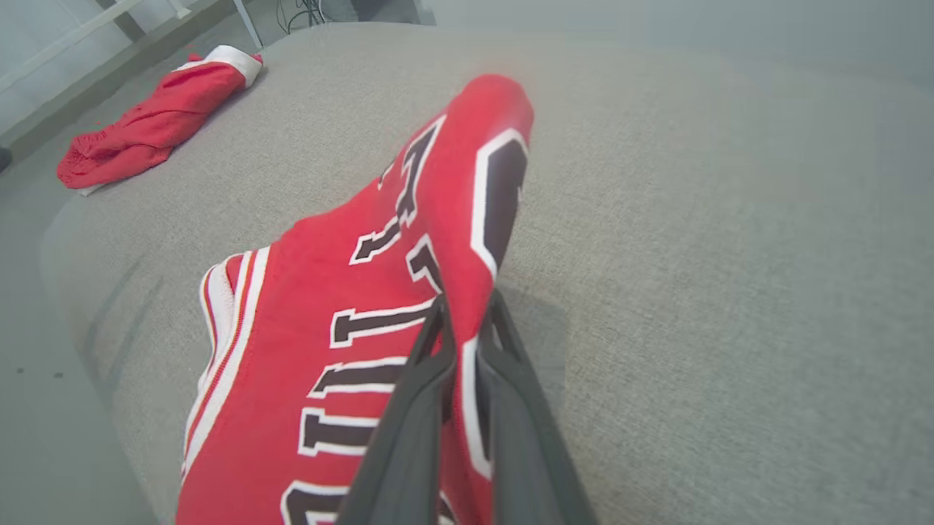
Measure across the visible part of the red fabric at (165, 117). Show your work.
Real size ≈ 23.5 cm
Opposite edges: (66, 186), (236, 69)
Apparent size = √((236 − 66)² + (186 − 69)²) = 206 px
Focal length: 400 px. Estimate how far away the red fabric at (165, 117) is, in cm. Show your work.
Distance = focal length × real size / apparent size = 400 × 23.5 / 206 = 45.6 cm
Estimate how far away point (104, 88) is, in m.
1.897
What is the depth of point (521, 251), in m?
0.222
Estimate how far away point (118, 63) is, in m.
1.928
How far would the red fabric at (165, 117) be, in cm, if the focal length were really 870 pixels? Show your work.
Distance = focal length × real size / apparent size = 870 × 23.5 / 206 = 99.2 cm
